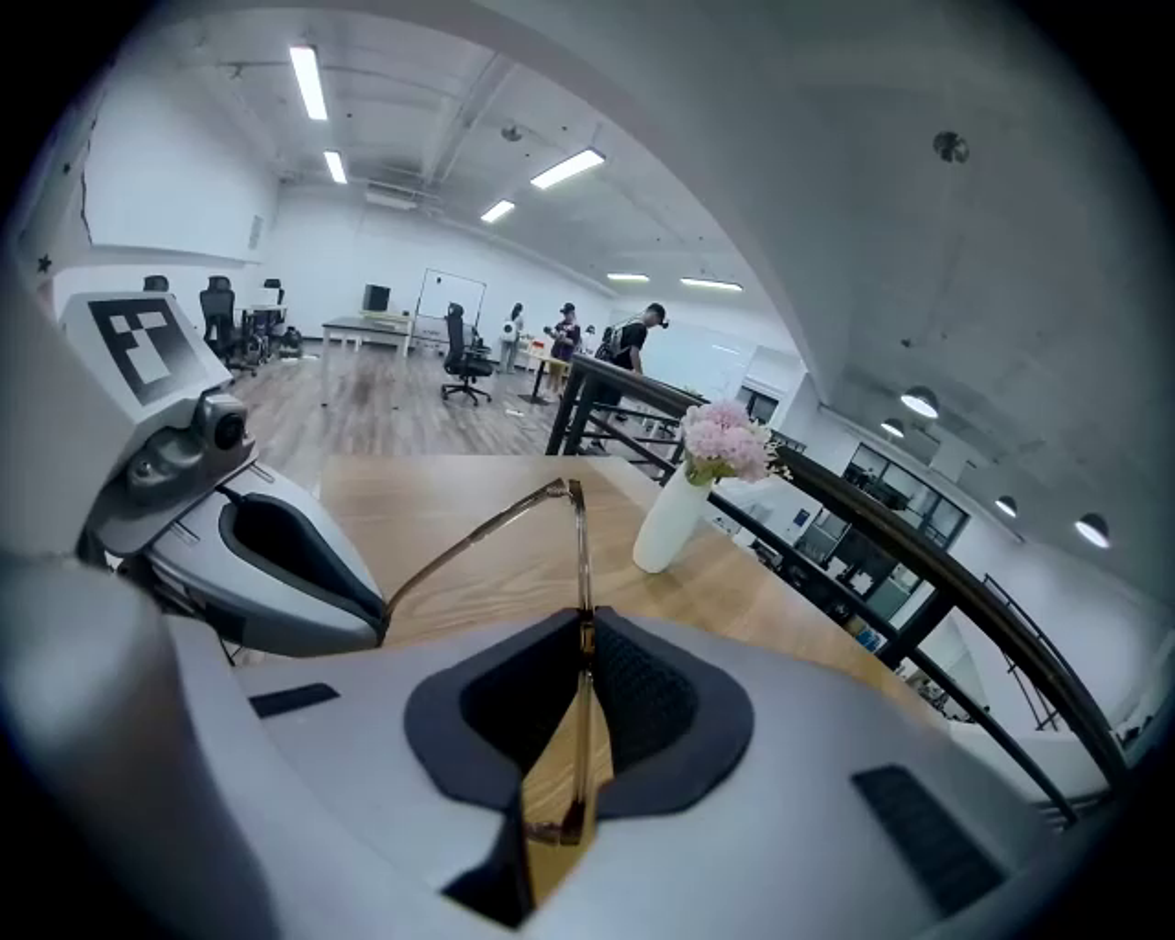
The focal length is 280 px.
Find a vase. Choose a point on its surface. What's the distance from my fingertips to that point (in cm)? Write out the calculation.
Where the fingertips would meet: at (571, 602), depth ≈ 10.7 cm
Vase: at (674, 514), depth ≈ 40.4 cm
Forward = object depth - fingertip depth = 40.4 - 10.7 = 29.7 cm
Right of the fingertips ≈ 13.6 cm
Down from the fingertips ≈ 1.2 cm
Distance = sqrt(forward^2 + right^2 + down^2) = sqrt(29.7^2 + 13.6^2 + 1.2^2) = 32.7 cm
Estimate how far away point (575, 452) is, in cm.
135.5
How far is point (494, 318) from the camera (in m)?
4.890
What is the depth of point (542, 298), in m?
5.081
